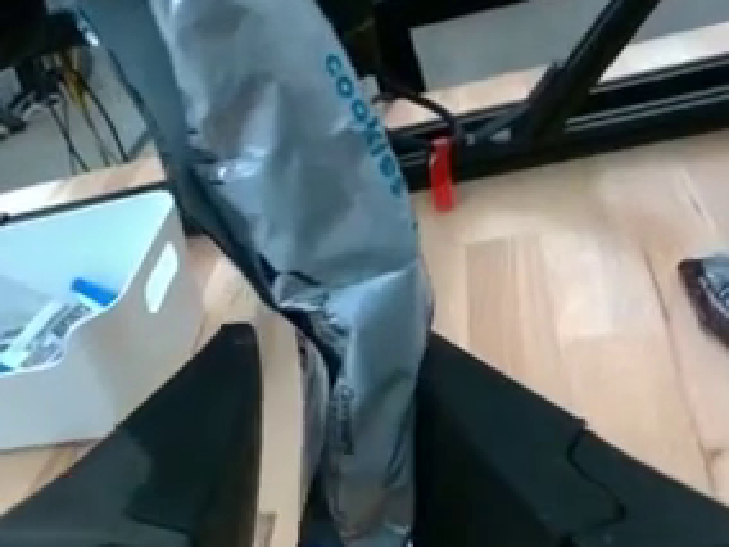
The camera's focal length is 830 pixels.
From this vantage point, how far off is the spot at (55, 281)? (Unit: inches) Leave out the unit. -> 21.6
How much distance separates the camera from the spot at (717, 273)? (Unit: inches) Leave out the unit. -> 16.4
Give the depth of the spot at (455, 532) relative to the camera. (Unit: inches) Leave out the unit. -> 3.3
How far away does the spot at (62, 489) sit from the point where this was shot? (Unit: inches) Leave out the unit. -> 2.5
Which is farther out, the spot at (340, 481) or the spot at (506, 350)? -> spot at (506, 350)
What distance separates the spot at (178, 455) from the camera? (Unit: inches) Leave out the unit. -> 2.7
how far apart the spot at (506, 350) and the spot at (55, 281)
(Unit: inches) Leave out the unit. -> 12.0
